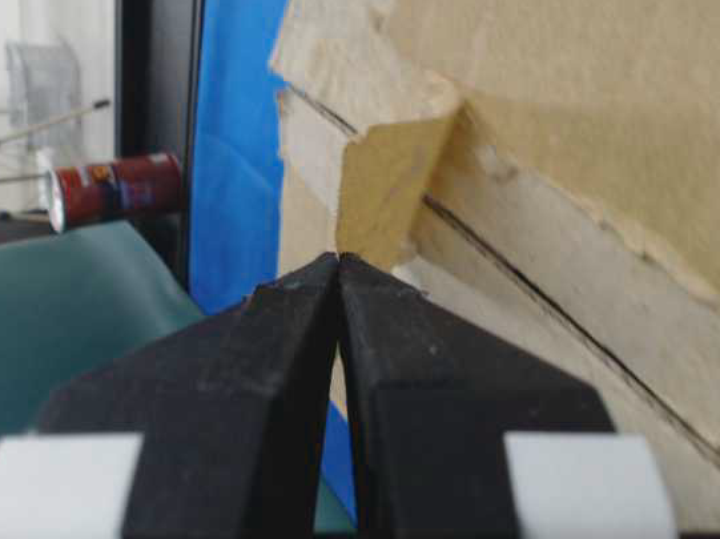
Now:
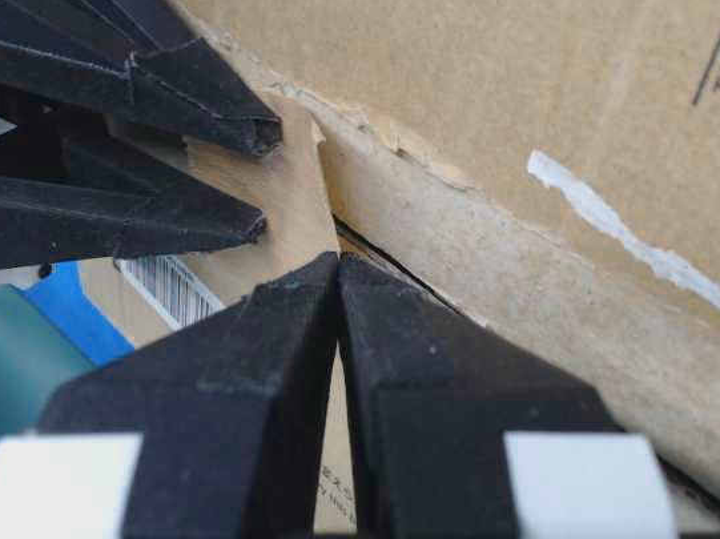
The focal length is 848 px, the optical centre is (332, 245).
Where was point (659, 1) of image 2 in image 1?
out of view
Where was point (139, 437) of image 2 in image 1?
on the gripper
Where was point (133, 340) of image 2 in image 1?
hidden
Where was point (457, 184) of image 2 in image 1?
[703, 297]
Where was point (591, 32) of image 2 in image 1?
out of view
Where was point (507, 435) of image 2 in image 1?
on the gripper
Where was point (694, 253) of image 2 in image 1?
out of view
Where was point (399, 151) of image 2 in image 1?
[642, 252]
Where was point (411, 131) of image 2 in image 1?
[658, 235]
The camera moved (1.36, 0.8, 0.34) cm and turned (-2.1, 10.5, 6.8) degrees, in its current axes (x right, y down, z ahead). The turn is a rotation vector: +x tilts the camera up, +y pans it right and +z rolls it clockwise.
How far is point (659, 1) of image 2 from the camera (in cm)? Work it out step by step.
Same point in image 1: out of view, so can't triangulate
Depth by eye ≈ 10.8 cm
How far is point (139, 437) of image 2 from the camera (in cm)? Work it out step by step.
Same point in image 1: it moves with the camera, so can't triangulate
Depth by eye ≈ 6.9 cm
